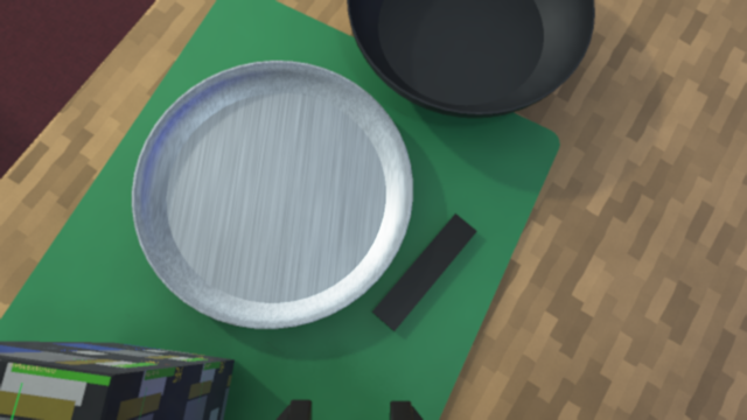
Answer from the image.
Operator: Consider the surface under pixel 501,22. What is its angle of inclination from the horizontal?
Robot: about 0°
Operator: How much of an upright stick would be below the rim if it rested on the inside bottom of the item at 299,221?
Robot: about 14 mm
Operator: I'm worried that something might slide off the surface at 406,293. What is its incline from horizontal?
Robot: about 0°
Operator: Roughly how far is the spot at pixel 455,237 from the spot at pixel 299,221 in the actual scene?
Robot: about 90 mm
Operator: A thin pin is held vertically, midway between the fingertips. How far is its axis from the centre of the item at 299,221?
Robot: about 115 mm
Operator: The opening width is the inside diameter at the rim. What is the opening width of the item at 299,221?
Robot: about 152 mm
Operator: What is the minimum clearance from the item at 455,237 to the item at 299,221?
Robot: about 12 mm
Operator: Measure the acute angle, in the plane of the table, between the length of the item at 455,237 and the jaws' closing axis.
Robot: about 50°
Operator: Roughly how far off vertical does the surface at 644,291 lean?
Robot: about 90°
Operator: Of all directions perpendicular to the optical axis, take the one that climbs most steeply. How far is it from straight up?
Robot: about 76°
